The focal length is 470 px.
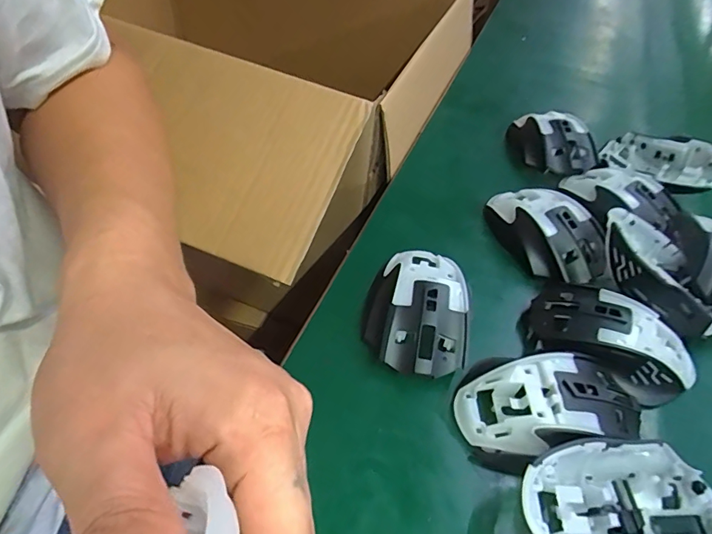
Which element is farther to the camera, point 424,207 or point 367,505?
point 424,207

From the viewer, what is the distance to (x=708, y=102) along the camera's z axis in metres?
1.056

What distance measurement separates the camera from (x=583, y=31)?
71.6 cm

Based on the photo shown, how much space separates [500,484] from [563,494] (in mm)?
39

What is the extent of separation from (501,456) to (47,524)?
0.899 ft

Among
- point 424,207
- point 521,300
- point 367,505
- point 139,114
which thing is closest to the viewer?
point 367,505

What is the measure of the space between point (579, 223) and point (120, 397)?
36.1 cm

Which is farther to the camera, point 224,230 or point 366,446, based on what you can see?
point 224,230

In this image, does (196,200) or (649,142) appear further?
(649,142)

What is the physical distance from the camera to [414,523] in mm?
264

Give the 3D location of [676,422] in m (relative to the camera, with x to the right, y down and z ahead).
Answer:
(0.214, 0.104, 0.313)

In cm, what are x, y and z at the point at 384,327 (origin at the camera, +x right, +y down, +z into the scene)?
(2.0, 4.2, 32.5)

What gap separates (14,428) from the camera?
25.5 centimetres

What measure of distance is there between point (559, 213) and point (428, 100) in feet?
1.716

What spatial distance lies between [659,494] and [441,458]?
122 mm

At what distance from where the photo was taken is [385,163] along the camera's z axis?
47.3cm

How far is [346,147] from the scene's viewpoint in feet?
1.314

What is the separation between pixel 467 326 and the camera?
319 mm

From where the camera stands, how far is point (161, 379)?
0.148 metres

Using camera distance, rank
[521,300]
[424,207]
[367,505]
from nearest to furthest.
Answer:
[367,505] < [521,300] < [424,207]

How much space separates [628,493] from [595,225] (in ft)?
0.700

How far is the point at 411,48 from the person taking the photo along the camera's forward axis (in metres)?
0.790

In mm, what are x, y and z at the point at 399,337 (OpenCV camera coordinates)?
(30, 48, 321)
